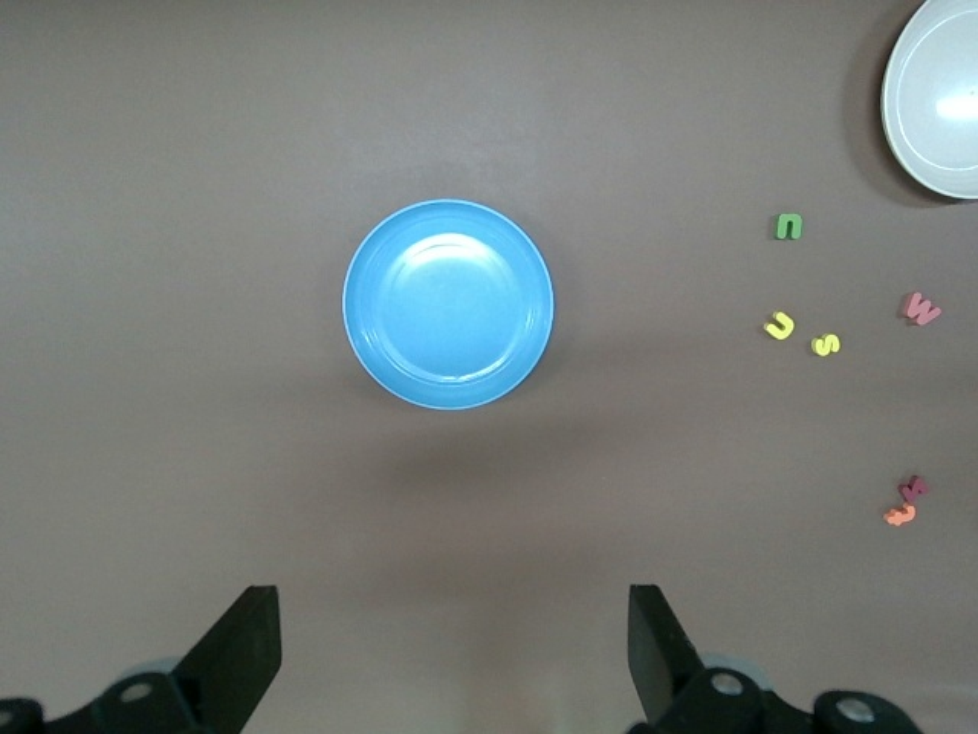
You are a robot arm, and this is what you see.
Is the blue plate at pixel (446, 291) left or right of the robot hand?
left
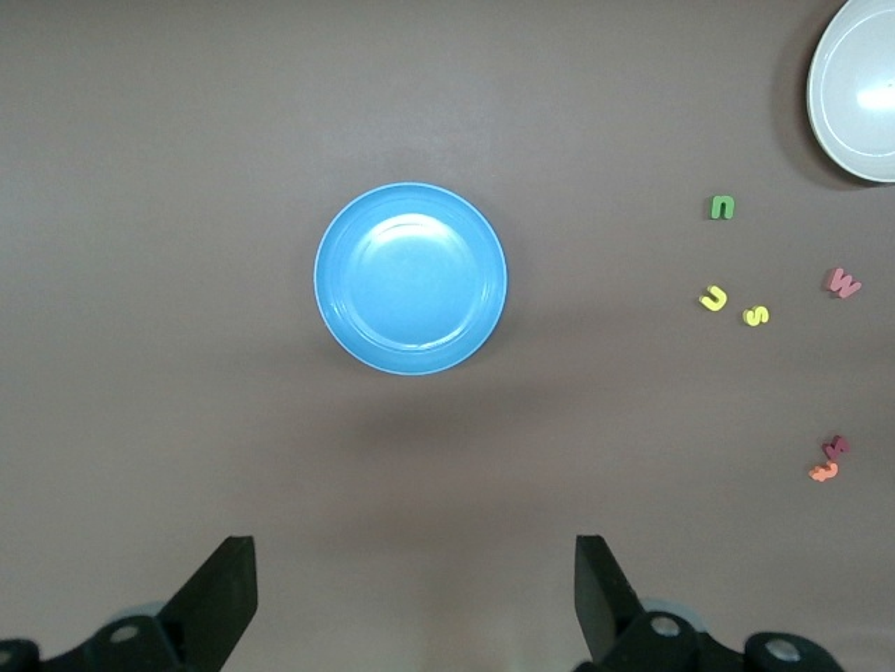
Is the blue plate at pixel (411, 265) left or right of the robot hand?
left
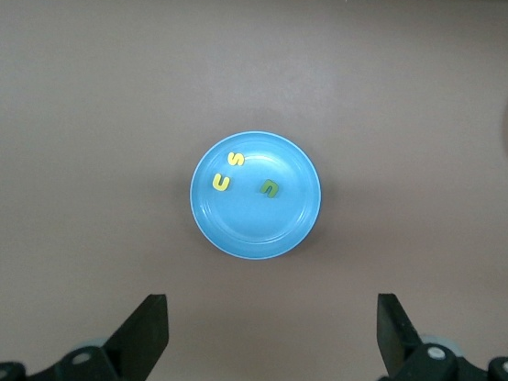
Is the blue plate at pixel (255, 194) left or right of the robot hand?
left
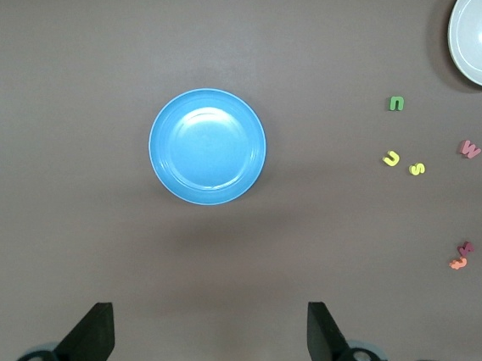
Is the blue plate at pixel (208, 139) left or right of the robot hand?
left
